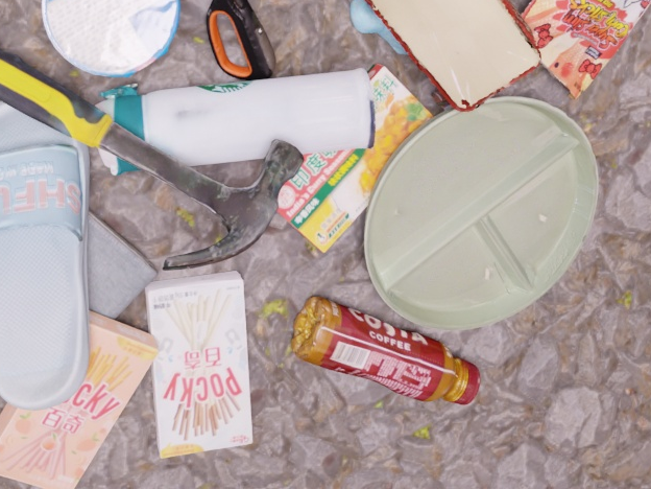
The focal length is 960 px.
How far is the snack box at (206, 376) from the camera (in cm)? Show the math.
Edge pixels: (191, 277), (207, 451)
Real span across the line of sight ≈ 15.4 cm
Span in the image = √((207 - 191)² + (451 - 277)²) = 175 px
Depth = focal length · real span / span in the image = 960 · 15.4 / 175 = 84.5 cm
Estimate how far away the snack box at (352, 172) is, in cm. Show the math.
Edge pixels: (405, 87), (298, 232)
Real span across the line of sight ≈ 15.8 cm
Span in the image = √((405 - 298)² + (232 - 87)²) = 180 px
Depth = focal length · real span / span in the image = 960 · 15.8 / 180 = 84.3 cm
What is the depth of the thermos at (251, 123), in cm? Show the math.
Edge pixels: (97, 105), (371, 84)
Real span across the line of sight ≈ 22.4 cm
Span in the image = √((371 - 97)² + (105 - 84)²) = 275 px
Depth = focal length · real span / span in the image = 960 · 22.4 / 275 = 78.2 cm
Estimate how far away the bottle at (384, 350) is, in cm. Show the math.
Edge pixels: (294, 321), (478, 391)
Real span across the line of sight ≈ 17.8 cm
Span in the image = √((478 - 294)² + (391 - 321)²) = 197 px
Depth = focal length · real span / span in the image = 960 · 17.8 / 197 = 86.7 cm
